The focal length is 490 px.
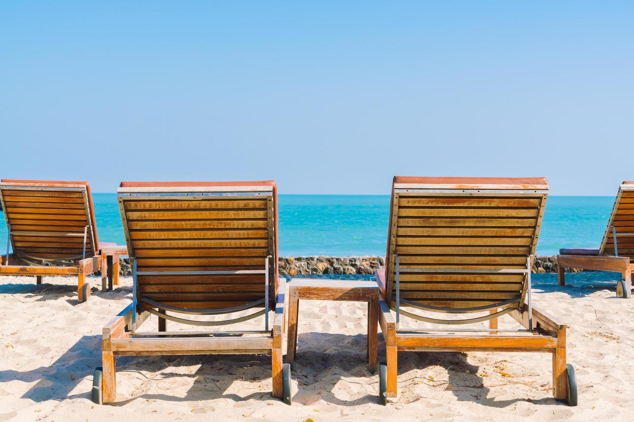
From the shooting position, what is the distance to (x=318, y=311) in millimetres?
6250

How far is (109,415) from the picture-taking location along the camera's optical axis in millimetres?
3059

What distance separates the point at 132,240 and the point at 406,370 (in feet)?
7.95

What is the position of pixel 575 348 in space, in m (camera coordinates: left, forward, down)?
(-2.41, 4.56, 1.28)

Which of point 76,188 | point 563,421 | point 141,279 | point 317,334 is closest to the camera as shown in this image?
point 563,421

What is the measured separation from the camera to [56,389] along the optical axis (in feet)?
11.6

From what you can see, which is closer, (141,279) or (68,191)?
(141,279)

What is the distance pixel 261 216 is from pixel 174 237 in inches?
26.9

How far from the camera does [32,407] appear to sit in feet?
10.4

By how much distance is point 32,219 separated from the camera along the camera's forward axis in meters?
6.68

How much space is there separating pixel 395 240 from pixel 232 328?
2599mm

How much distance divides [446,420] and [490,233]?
1.35m

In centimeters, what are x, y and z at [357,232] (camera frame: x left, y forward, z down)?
(-276, 3312, 145)

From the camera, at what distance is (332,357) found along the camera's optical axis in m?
4.48

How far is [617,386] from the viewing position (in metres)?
3.61

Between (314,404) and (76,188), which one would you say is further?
(76,188)

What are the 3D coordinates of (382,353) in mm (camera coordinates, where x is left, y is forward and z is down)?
(-608, 4547, 1330)

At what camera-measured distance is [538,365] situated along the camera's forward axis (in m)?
4.11

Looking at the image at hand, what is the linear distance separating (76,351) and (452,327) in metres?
4.45

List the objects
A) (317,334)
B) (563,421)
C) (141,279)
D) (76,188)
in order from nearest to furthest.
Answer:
(563,421)
(141,279)
(317,334)
(76,188)

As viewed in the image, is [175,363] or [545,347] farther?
[175,363]

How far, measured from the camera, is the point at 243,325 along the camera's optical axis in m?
5.65

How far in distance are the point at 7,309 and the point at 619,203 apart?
809 cm
